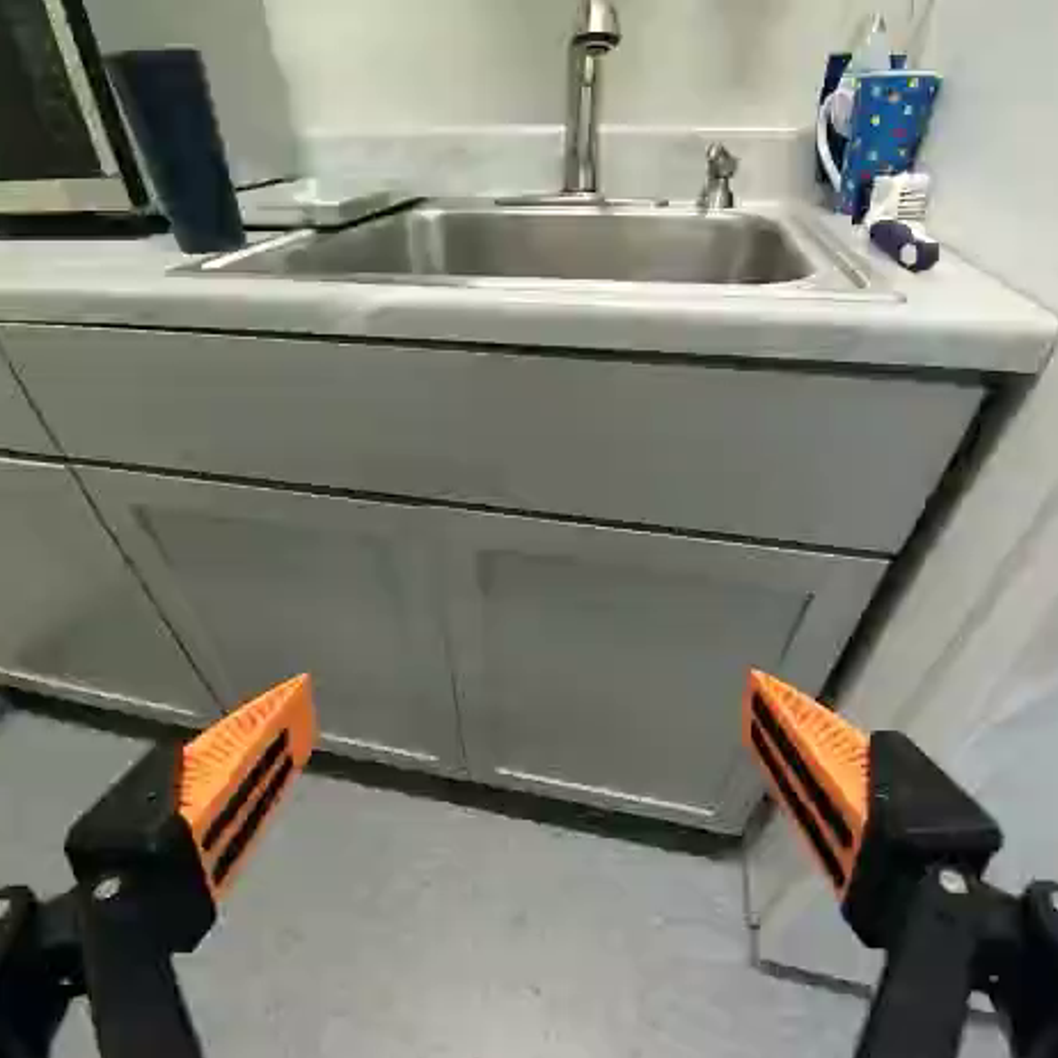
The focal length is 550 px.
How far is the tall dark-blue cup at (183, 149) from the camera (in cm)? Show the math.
True span ≈ 8.2 cm
Endpoints: (140, 160), (220, 140)
Span in pixels = √((220 - 140)² + (160 - 140)²) = 82 px
Depth = focal length × true span / span in pixels = 550 × 8.2 / 82 = 55.0 cm
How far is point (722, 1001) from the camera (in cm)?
75.2
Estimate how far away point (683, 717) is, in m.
0.71
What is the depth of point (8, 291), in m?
0.51
